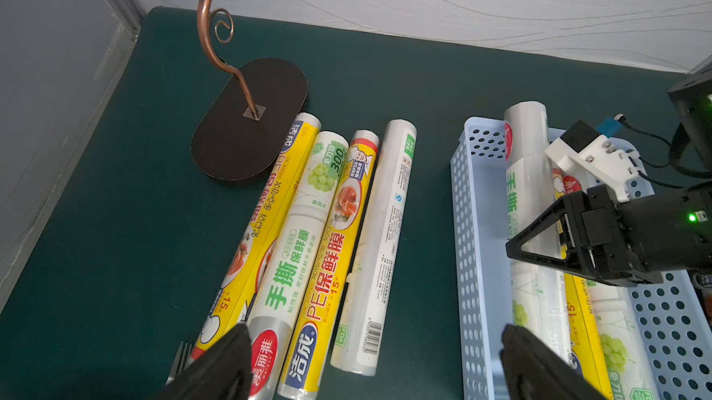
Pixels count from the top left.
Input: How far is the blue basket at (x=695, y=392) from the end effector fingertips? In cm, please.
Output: 41.0 cm
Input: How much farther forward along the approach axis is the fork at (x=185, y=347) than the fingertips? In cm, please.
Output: 12.2 cm
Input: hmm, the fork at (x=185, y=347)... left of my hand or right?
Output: left
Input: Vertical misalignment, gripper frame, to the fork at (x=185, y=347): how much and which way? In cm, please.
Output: down by 18.2 cm
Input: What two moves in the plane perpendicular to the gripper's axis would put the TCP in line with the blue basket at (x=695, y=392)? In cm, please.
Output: right by 33.2 cm; down by 21.9 cm
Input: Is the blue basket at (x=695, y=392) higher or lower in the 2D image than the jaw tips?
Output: lower
